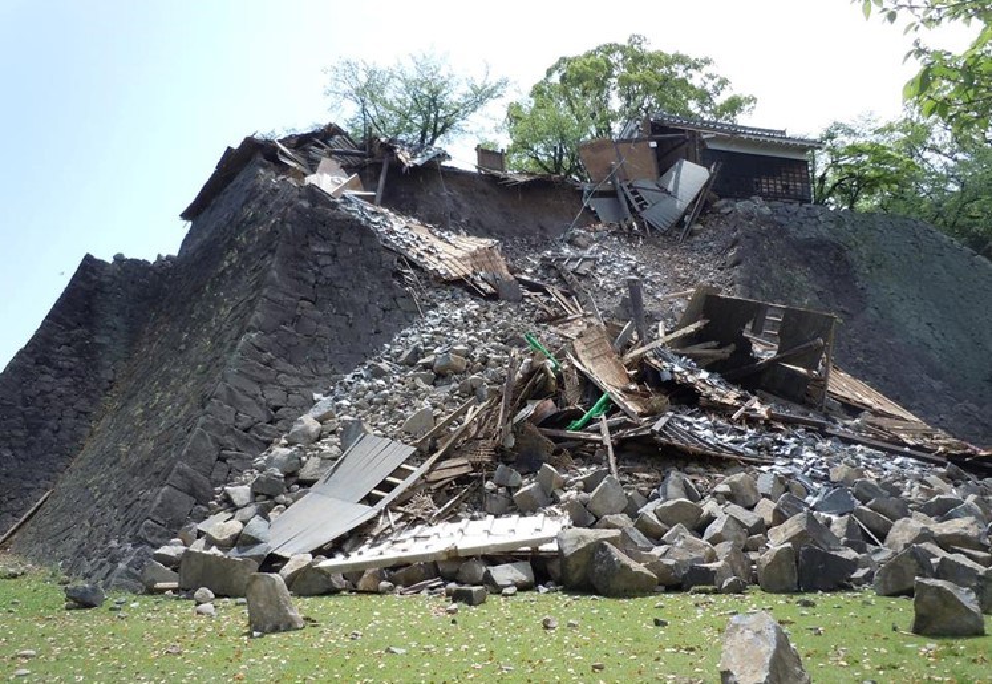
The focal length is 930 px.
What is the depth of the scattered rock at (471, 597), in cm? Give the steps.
Edges: (450, 596), (487, 595)
True span ≈ 39.1 cm
Span in the image = √((487 − 450)² + (596 − 595)²) = 37 px
Distance from the camera = focal length × true span ÷ span in the image = 930 × 39.1 ÷ 37 = 982.8 cm
